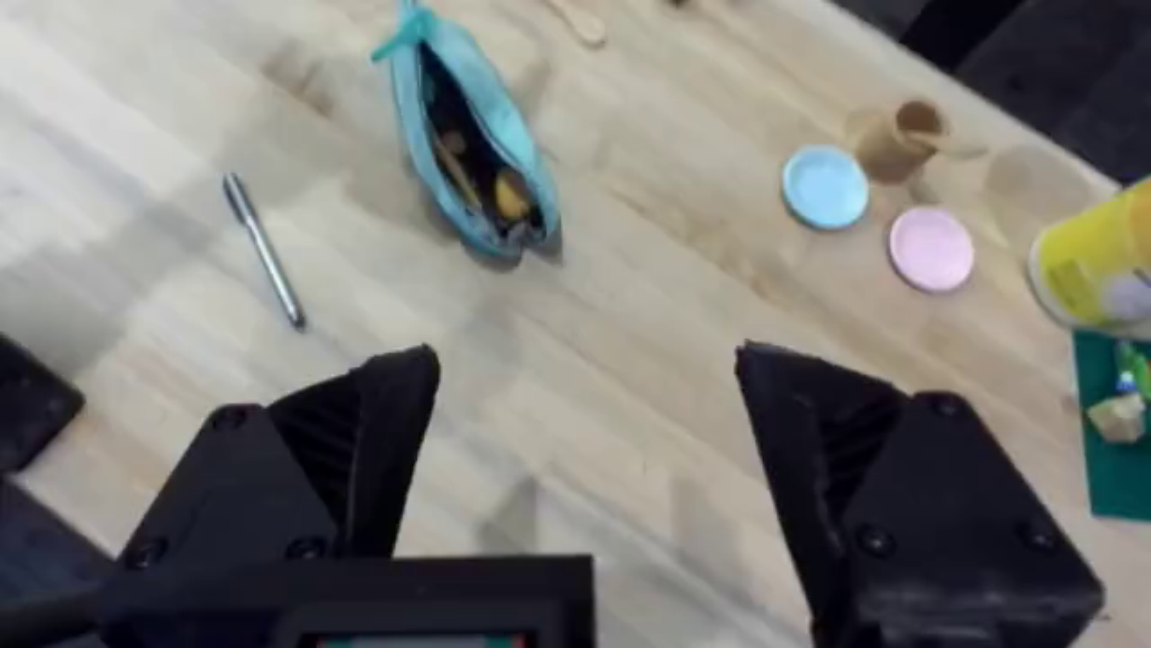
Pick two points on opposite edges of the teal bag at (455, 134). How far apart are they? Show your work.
Physical span ≈ 9.2 cm
Endpoints: (410, 157), (514, 105)
Span in the image = √((514 - 410)² + (157 - 105)²) = 116 px
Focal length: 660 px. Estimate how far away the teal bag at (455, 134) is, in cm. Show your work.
Depth = focal length · physical span / span in the image = 660 · 9.2 / 116 = 52.3 cm
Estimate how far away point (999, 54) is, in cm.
175.5
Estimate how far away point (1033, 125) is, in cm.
170.8
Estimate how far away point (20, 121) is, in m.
0.549
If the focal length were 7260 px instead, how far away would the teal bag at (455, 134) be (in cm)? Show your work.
Depth = focal length · physical span / span in the image = 7260 · 9.2 / 116 = 575.8 cm
